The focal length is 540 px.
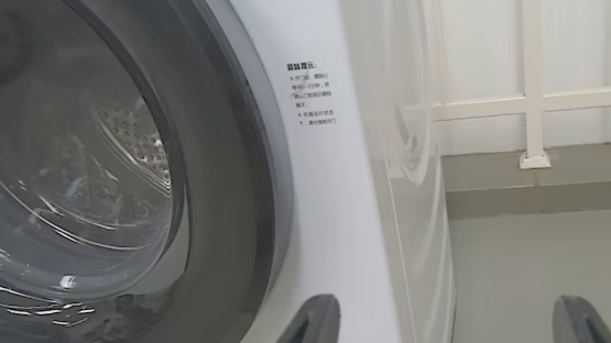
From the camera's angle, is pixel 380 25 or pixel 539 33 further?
pixel 539 33

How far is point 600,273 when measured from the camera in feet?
2.73

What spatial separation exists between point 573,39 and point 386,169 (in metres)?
0.80

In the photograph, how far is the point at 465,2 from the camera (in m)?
1.06

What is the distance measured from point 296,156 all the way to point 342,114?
1.99 inches

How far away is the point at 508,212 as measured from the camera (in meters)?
1.09

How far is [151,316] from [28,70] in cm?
22.5

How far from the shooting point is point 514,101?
1069 mm

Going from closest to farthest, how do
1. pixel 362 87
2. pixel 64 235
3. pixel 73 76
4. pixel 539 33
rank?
pixel 362 87 → pixel 73 76 → pixel 64 235 → pixel 539 33

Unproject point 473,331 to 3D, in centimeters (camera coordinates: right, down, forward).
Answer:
(25.5, 24.6, 78.2)

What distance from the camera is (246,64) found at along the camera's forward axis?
1.239 ft

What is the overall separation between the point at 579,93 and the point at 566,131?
124 millimetres

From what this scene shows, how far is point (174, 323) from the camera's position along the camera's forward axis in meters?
0.48

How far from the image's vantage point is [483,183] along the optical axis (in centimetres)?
108.6

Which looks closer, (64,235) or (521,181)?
(64,235)

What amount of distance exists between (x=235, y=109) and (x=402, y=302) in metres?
0.22

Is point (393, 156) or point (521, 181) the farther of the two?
point (521, 181)

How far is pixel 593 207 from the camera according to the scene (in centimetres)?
101.4

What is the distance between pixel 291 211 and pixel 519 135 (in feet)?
2.85

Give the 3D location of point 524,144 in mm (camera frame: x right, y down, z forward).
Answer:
(485, -65, 1143)

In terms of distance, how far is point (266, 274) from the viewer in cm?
42.2

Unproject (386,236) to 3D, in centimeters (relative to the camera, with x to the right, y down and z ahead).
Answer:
(6.6, 5.3, 43.5)

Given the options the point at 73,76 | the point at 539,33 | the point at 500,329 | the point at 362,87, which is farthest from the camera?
the point at 539,33
